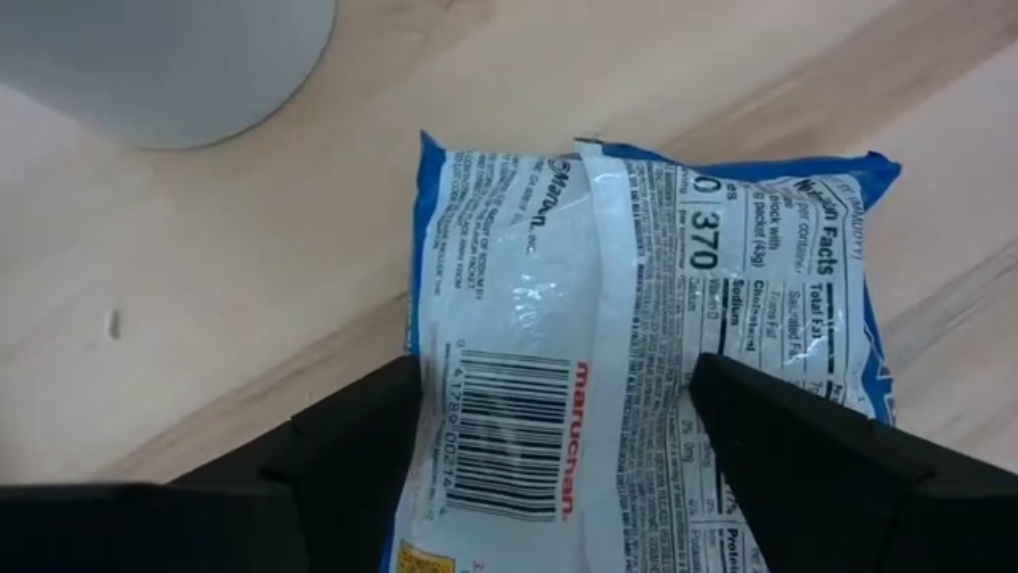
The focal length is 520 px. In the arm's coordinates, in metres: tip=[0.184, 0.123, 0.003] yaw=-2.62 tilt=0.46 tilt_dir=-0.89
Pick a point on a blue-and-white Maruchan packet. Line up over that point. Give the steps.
Blue-and-white Maruchan packet: pixel (637, 287)
Going straight down, the gripper lands at: (561, 380)
Error right in the image ≈ 0.015 m
Error up in the image ≈ 0.019 m
Image right, in the arm's axes = (cos(yaw), sin(yaw)) = (cos(-2.62), sin(-2.62)) = (-0.867, -0.498)
Image up, in the arm's axes = (-sin(yaw), cos(yaw)) = (0.498, -0.867)
Move = error right × image right + error up × image up = 0.015 × (-0.867, -0.498) + 0.019 × (0.498, -0.867) = (-0.004, -0.024) m
Goal = tip + move = (0.184, 0.123) + (-0.004, -0.024) = (0.180, 0.099) m
Distance to move = √((-0.004)² + (-0.024)²) = 0.024 m
Lined up before the move (within 0.02 m)? 0.024 ≥ 0.02, so no
